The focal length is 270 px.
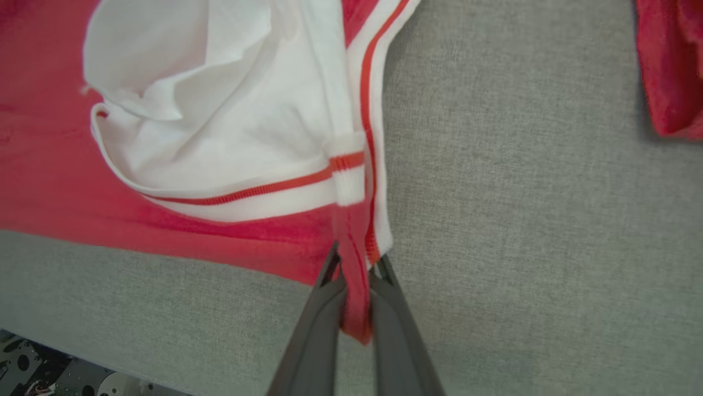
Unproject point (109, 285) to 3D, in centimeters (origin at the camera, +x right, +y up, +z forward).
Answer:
(-12.7, -4.5, 13.9)

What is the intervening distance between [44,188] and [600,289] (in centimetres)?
26.7

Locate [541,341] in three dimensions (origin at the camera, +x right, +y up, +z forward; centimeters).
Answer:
(8.4, -6.3, 11.7)

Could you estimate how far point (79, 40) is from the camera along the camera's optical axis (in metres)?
0.130

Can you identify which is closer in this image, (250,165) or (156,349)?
(250,165)

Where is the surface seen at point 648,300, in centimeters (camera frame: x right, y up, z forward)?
(13.5, -4.5, 11.5)

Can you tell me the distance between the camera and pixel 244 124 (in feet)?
0.366

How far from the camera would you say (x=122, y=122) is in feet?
0.371

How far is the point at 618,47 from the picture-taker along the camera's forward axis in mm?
121

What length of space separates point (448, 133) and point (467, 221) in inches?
1.58

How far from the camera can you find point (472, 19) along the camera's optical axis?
125 millimetres

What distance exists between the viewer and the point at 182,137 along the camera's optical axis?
0.112 meters

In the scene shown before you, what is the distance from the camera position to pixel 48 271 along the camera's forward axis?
143mm

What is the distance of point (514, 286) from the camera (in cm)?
11.8

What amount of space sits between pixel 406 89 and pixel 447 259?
79mm

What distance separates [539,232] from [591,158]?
0.137 feet

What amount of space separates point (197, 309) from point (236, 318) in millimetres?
21

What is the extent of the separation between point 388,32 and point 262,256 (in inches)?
4.38

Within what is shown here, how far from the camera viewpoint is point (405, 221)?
12.2cm

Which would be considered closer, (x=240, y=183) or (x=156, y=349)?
(x=240, y=183)
